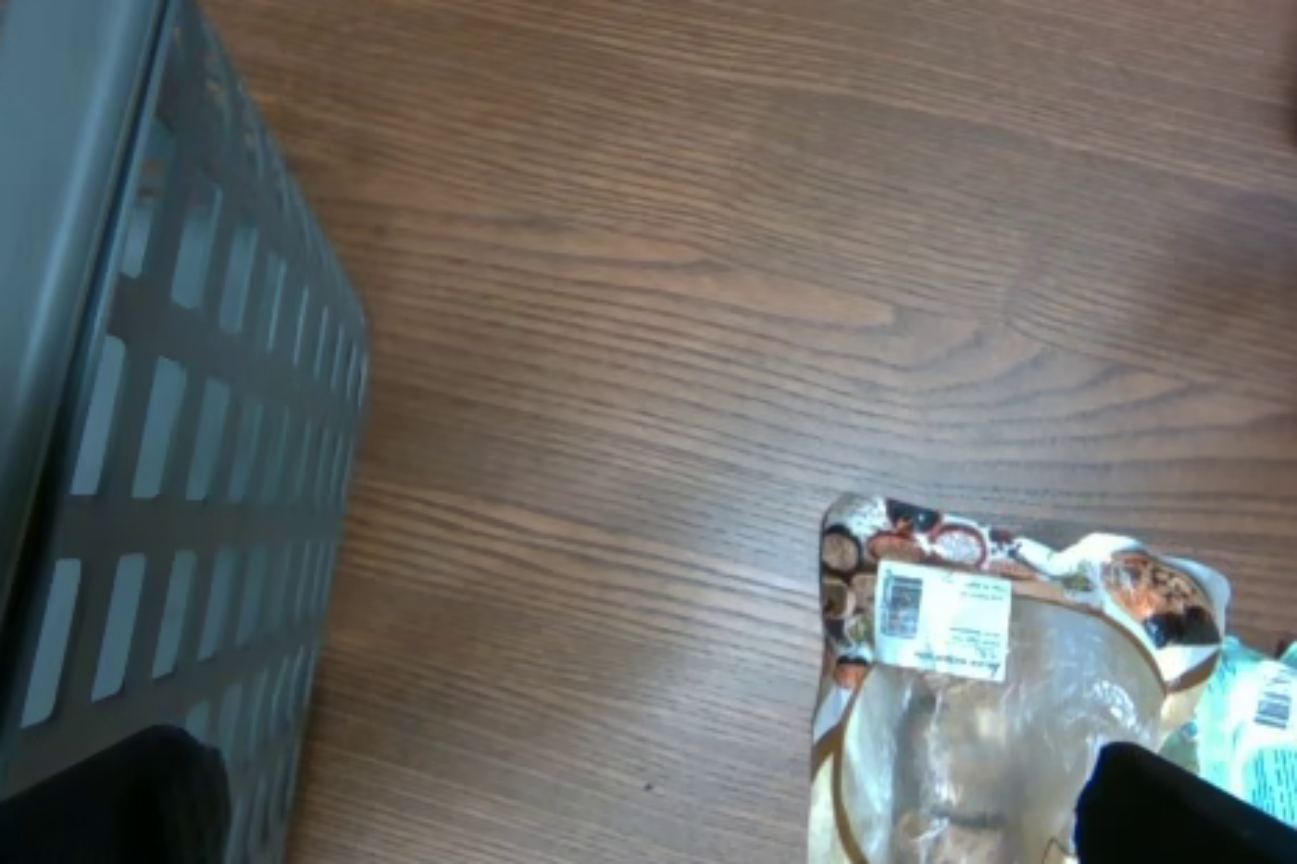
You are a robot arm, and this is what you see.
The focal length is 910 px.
<question>How far should the jaws open to grab the white barcode label at <940, 604> in cm?</question>
<answer>4.8 centimetres</answer>
<question>Now find how far the grey basket at <65, 351> is from the white barcode label at <940, 604>. Answer in cm.</question>
<answer>30.3 centimetres</answer>
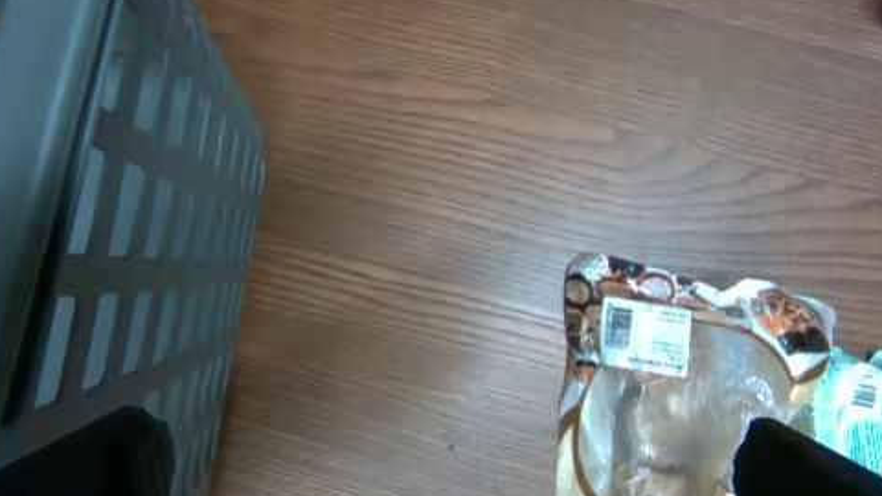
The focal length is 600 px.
<question>Now find how far the white barcode label at <644, 326> is from the grey basket at <61, 136>. Answer in cm.</question>
<answer>30.3 centimetres</answer>
